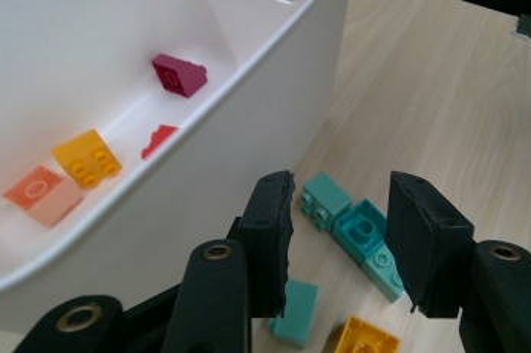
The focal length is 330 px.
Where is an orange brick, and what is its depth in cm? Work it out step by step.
Position in the image: (87, 161)
Edges: (73, 139), (100, 180)
Size in the image = sqrt((100 - 73)^2 + (180 - 139)^2) = 49 px
Actual size: about 3.4 cm
Distance = focal length * actual size / size in the image = 330 * 3.4 / 49 = 22.9 cm
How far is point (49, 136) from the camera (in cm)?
24.3
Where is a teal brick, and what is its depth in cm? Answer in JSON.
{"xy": [291, 327], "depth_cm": 18.3}
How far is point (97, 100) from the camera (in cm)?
26.9
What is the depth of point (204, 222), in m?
0.14
